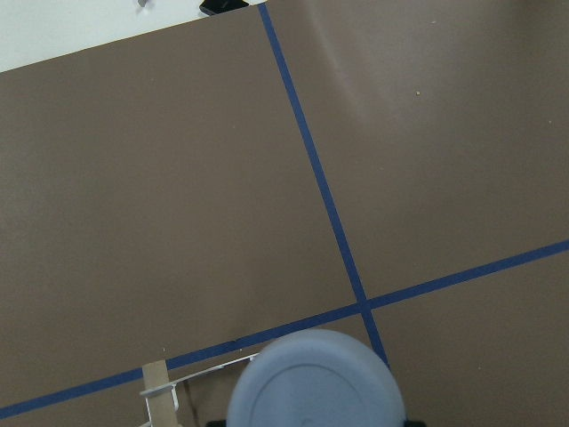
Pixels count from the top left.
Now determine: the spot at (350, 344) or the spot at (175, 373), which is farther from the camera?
the spot at (175, 373)
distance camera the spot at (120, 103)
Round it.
49 cm
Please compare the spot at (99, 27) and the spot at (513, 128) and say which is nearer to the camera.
the spot at (513, 128)
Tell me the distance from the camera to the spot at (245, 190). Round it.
45 cm
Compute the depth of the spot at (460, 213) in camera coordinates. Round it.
43 cm
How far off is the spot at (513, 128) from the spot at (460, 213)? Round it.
12 cm
